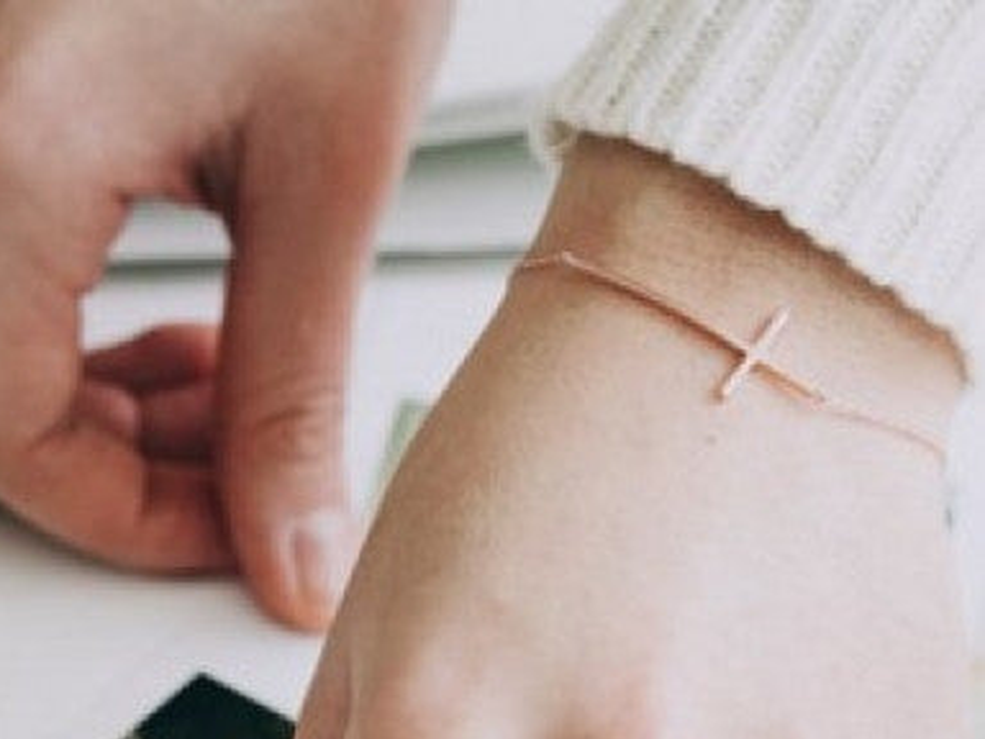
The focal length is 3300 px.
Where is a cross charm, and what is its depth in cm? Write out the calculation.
Location: (755, 352)
Opposite edges: (719, 399), (788, 309)
Span in pixels = √((788 - 719)² + (399 - 309)²) = 113 px
Real span ≈ 1.5 cm
Distance = focal length · real span / span in pixels = 3300 · 1.5 / 113 = 43.8 cm
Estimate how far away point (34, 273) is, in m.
0.538
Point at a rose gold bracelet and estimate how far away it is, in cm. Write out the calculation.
Location: (740, 347)
Opposite edges: (539, 255), (945, 455)
Span in pixels = √((945 - 539)² + (455 - 255)²) = 453 px
Real span ≈ 5.9 cm
Distance = focal length · real span / span in pixels = 3300 · 5.9 / 453 = 43.0 cm
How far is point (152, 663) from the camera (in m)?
0.527
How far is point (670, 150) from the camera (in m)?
0.437
